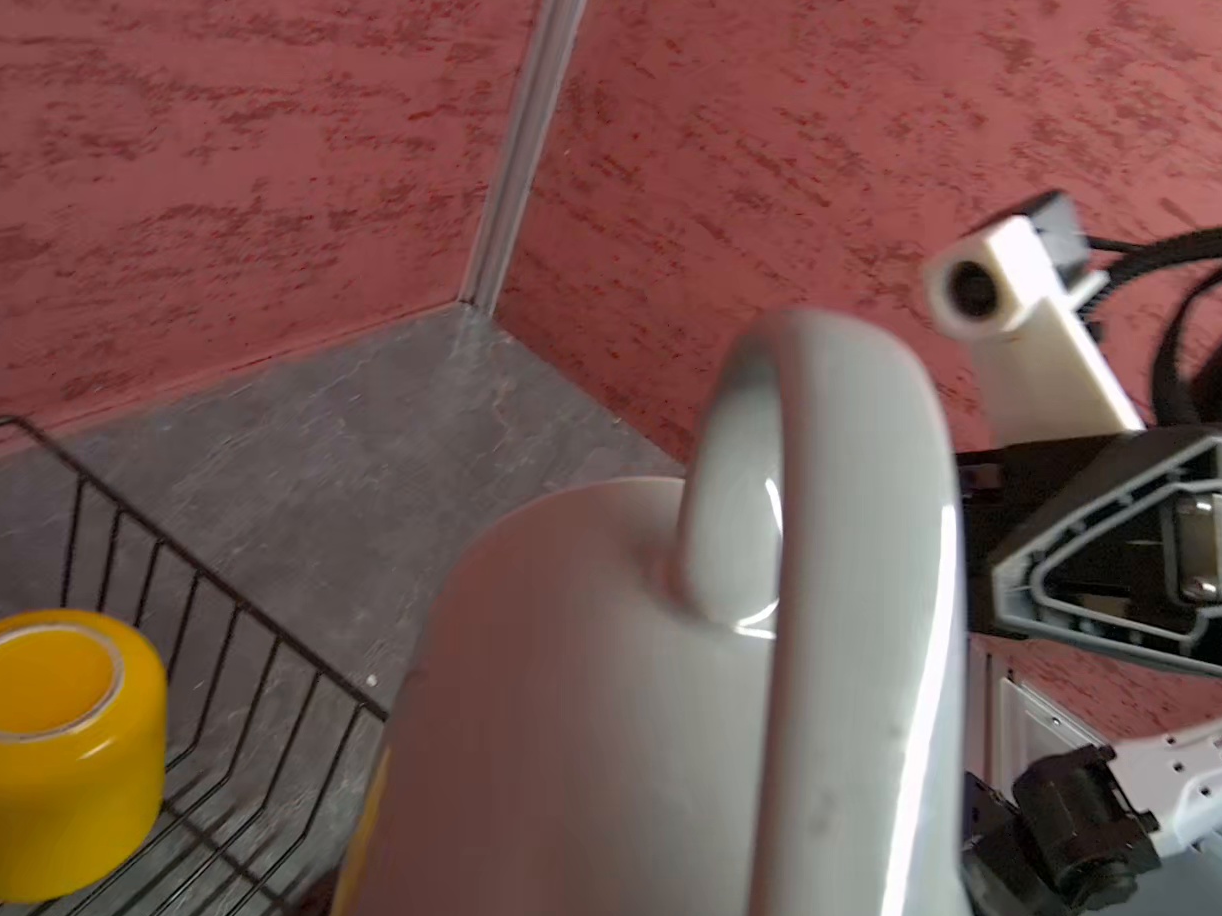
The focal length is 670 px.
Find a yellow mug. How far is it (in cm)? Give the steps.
Location: (22, 712)
Edge pixels: (2, 620), (33, 901)
Size in the image = √((33 - 2)² + (901 - 620)²) = 283 px
Real size ≈ 11.6 cm
Depth = focal length × real size / size in the image = 670 × 11.6 / 283 = 27.5 cm
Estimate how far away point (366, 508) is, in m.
0.557
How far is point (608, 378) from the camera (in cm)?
88.5
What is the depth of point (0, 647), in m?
0.264
